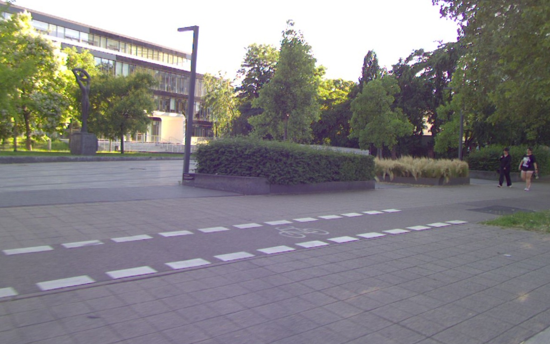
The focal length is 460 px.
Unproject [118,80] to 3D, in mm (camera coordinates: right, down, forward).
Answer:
(-9869, -5528, 28138)

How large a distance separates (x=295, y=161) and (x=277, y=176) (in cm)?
82

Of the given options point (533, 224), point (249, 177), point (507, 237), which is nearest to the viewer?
point (507, 237)

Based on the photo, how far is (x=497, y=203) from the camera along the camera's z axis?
1244 centimetres

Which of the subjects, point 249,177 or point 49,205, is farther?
point 249,177

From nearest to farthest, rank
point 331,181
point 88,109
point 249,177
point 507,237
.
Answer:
point 507,237 < point 249,177 < point 331,181 < point 88,109

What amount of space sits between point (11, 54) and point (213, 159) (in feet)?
61.1

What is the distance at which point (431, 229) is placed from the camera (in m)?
8.16

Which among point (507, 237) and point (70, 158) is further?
point (70, 158)

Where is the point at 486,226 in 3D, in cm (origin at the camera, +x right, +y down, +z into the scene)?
(380, 95, 872)

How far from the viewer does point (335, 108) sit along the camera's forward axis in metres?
54.5

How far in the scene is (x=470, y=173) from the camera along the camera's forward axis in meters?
20.2

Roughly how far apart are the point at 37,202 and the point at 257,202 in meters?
4.56

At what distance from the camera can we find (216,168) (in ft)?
43.9

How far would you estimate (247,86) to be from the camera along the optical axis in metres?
57.8

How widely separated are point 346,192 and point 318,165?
1111 millimetres

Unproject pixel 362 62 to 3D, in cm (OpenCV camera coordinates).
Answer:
(957, -1168, 5133)

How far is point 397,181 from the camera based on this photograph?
714 inches

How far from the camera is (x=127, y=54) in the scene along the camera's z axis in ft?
204

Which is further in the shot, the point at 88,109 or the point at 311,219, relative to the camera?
the point at 88,109

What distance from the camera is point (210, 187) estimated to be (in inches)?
490

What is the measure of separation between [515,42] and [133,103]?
20543 mm

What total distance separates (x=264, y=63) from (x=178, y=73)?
19.4 m
